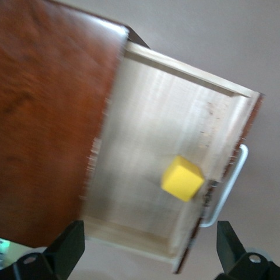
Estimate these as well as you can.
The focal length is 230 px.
Operator: how far is the tray @ column 152, row 129 away from the gripper tips
Give it in inches.
Robot: 9.2 inches
Operator: left/right distance from the fingertips to the block @ column 182, row 178
Give it in inches.
Robot: 1.4 inches to the right
Operator: how much further forward from fingertips to the block @ column 182, row 178
Give it in inches.
Robot: 7.5 inches
